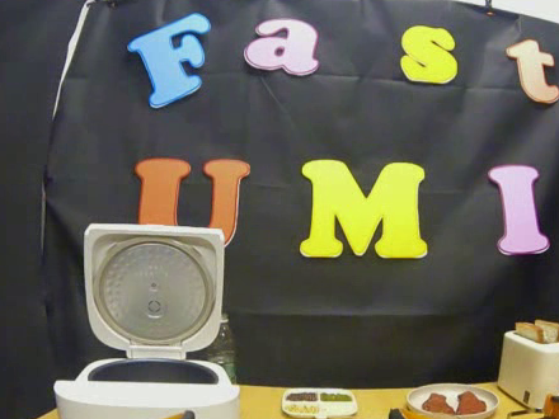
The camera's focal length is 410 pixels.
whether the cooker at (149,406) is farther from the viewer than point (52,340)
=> No.
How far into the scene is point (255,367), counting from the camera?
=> Around 95.0 cm.
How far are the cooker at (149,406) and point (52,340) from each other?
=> Straight line: 80.7 cm.
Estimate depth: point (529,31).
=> I'd say 106.2 cm.
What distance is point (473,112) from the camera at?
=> Depth: 104.5 cm.
